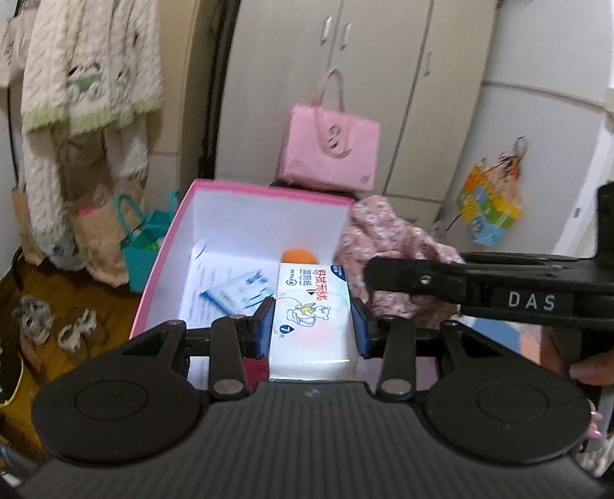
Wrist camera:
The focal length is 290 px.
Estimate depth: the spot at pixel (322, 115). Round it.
Approximately 36 in
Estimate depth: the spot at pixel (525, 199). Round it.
Approximately 32 in
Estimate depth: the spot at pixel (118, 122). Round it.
Approximately 28 in
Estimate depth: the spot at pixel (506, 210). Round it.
Approximately 32 in
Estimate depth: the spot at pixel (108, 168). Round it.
Approximately 37 in
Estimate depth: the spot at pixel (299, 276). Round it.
Approximately 6 in
